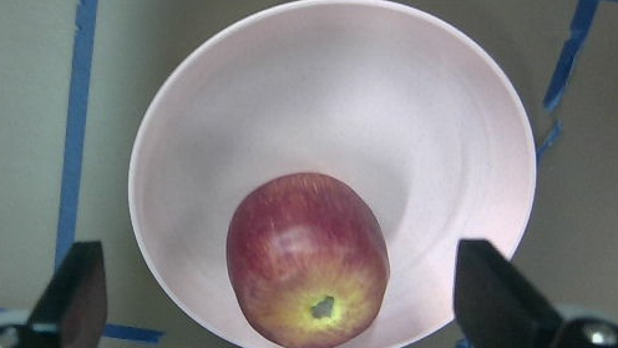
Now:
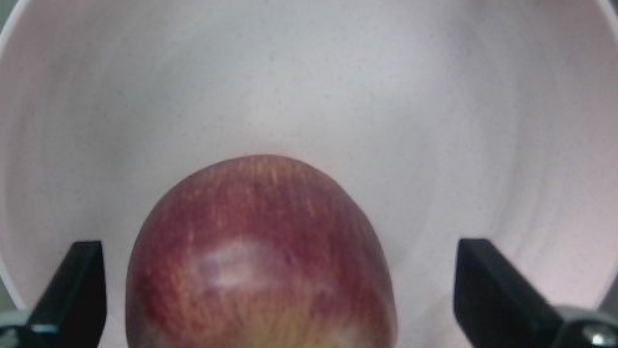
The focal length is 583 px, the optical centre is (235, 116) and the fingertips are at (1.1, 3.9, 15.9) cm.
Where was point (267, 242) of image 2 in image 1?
[317, 226]
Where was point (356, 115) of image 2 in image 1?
[361, 145]
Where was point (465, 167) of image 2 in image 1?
[431, 174]
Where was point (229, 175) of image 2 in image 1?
[288, 188]
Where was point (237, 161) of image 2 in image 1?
[289, 178]
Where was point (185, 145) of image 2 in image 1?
[252, 167]
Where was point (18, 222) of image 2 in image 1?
[149, 220]
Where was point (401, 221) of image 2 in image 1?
[391, 208]
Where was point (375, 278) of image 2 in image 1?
[377, 243]
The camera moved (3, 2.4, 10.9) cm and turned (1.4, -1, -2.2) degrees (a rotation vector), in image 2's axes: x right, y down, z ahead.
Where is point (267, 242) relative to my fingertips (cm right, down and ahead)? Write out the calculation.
Match in image 1: (317, 226)
Lens distortion: small
With the camera's turn undone = (317, 226) rotated by (-1.4, 1, 2.2) degrees = (323, 244)
Disparity in x = 323 - 267 = 56 px
Pixels from centre = 323 - 235 = 88 px
Depth = (focal length * move right - pixels from centre * move ahead) / disparity = (583 * 3 - 88 * 10.9) / 56 = (1749 - 959.2) / 56 = 789.8 / 56 = 14.1 cm
Right of the camera = (x - centre x) * depth / focal length = (267 - 235) * 14.1 / 583 = 0.8 cm
Down from the camera = (y - centre y) * depth / focal length = (242 - 116) * 14.1 / 583 = 3.0 cm
From the fingertips = (right, down, depth) - fingertips = (0.8, 3.0, 14.1) - (1.1, 3.9, 15.9) = (-0.3, -0.9, -1.8) cm
Between the fingers? maybe
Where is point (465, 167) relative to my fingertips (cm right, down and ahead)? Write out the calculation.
Match in image 1: (431, 174)
Lens distortion: small, but the point shifts too little to triangulate reliably
Depth: about 19.2 cm
Right of the camera = (x - centre x) * depth / focal length = (465 - 235) * 19.2 / 583 = 7.6 cm
Down from the camera = (y - centre y) * depth / focal length = (167 - 116) * 19.2 / 583 = 1.7 cm
From the fingertips = (right, down, depth) - fingertips = (7.6, 1.7, 19.2) - (1.1, 3.9, 15.9) = (6.5, -2.2, 3.3) cm
Between the fingers? no
